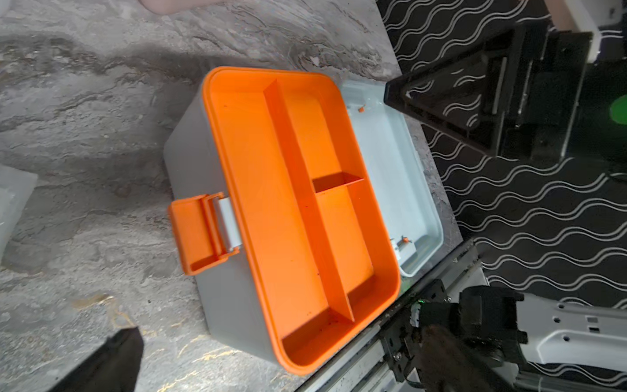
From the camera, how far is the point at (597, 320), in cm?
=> It's roughly 34.6 centimetres from the lens.
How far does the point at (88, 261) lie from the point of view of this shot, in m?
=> Maybe 0.236 metres.
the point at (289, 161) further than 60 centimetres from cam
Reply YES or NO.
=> NO
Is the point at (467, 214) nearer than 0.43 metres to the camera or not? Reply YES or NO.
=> NO
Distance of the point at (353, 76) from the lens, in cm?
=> 57.6 centimetres or so.
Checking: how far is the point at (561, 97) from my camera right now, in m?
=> That's 0.193 metres.
